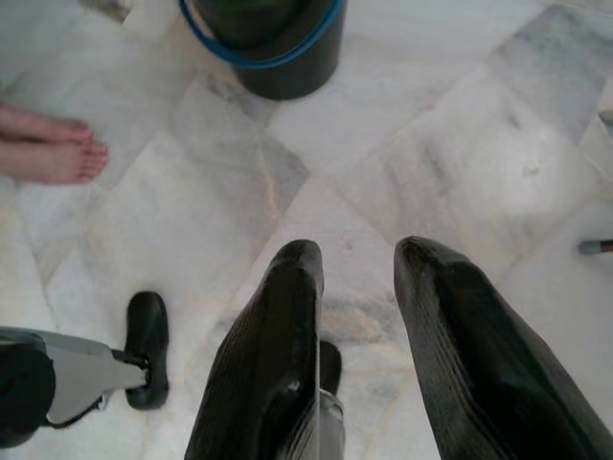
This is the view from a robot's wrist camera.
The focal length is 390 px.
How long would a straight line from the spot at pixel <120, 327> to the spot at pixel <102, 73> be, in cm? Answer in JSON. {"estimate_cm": 55.2}
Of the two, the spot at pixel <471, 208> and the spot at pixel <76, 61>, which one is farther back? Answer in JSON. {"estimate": "spot at pixel <76, 61>"}
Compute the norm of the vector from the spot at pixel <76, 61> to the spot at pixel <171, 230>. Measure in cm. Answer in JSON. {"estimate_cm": 48.7}
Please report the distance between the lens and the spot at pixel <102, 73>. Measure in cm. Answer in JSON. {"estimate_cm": 84.9}
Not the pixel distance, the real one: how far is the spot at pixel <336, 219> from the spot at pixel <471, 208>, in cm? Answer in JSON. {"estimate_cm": 23.9}
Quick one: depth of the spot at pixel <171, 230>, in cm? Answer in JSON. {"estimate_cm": 72.4}
